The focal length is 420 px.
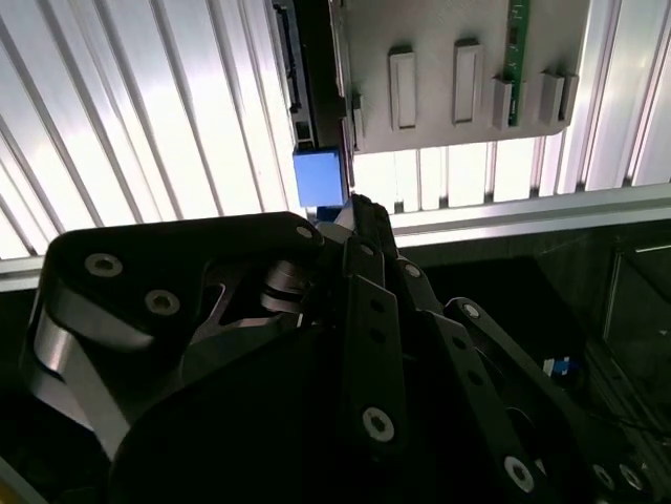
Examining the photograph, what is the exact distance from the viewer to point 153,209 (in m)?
0.38

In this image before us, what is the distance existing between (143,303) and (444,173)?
1.045ft

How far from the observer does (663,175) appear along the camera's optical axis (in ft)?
1.15

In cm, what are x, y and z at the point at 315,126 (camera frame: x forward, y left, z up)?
(18.1, 0.9, 5.4)

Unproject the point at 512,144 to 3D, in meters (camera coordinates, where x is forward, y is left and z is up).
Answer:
(0.338, -0.145, 0.086)

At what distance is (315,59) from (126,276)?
4.93 inches

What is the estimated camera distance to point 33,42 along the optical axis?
0.30 m

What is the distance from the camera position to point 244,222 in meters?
0.11

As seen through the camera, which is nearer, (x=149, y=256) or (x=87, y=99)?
(x=149, y=256)

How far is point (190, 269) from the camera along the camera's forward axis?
0.08 m

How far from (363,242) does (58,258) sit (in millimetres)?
79

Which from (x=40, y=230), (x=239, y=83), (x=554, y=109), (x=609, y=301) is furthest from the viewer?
(x=609, y=301)

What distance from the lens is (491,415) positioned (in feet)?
0.25

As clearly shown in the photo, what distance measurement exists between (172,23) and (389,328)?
30.3 cm

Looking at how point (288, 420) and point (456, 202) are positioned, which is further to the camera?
point (456, 202)

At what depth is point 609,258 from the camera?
1312 mm

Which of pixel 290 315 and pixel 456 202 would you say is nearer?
pixel 290 315

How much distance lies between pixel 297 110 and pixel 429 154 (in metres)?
0.19

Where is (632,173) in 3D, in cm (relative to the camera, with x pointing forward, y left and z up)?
(35.0, -25.4, 6.5)

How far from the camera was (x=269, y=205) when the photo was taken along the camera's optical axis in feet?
1.23

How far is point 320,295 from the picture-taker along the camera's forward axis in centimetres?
11.1

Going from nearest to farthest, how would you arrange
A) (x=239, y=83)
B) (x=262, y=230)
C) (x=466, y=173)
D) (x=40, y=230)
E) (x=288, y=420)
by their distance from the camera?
(x=288, y=420) < (x=262, y=230) < (x=239, y=83) < (x=466, y=173) < (x=40, y=230)

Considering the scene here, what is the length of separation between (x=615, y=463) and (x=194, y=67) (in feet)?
1.10
